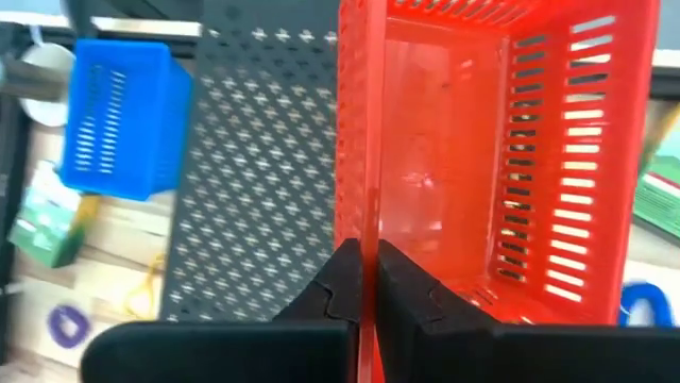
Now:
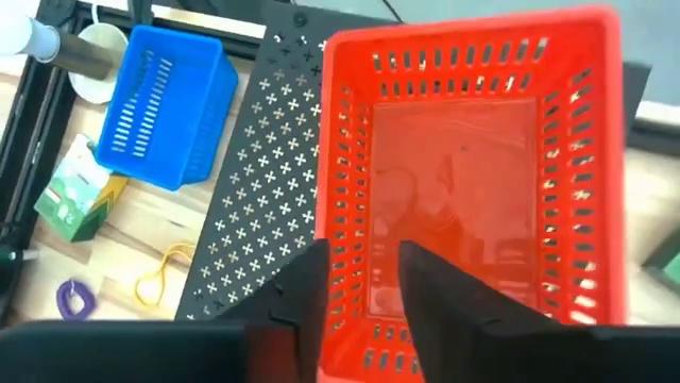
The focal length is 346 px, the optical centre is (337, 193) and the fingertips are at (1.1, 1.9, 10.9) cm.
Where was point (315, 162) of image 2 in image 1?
[266, 150]
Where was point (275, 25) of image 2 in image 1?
[212, 20]
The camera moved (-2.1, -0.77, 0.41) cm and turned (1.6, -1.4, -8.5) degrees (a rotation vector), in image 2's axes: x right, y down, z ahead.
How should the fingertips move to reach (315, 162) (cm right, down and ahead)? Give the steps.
Same point in image 1: (266, 150)
Lens distortion: small
With the camera's turn undone = (266, 150) rotated by (-1.6, 1.4, 8.5) degrees = (281, 151)
Disparity in x = 281 − 315 = -34 px
Pixels from centre = 281 − 337 = -56 px
Depth = (focal length × move right − pixels from centre × move ahead) ÷ disparity = (346 × (-2.1) − (-56) × 0.41) ÷ (-34) = (-726.6 − (-22.96)) ÷ (-34) = -703.64 ÷ (-34) = 20.7 cm
Right of the camera = (x − centre x) × depth ÷ focal length = (315 − 337) × 20.7 ÷ 346 = -1.3 cm
Down from the camera = (y − centre y) × depth ÷ focal length = (162 − 193) × 20.7 ÷ 346 = -1.9 cm
From the fingertips = (right, down, depth) − fingertips = (-1.3, -1.9, 20.7) − (1.1, 1.9, 10.9) = (-2.4, -3.8, 9.8) cm
Between the fingers? no
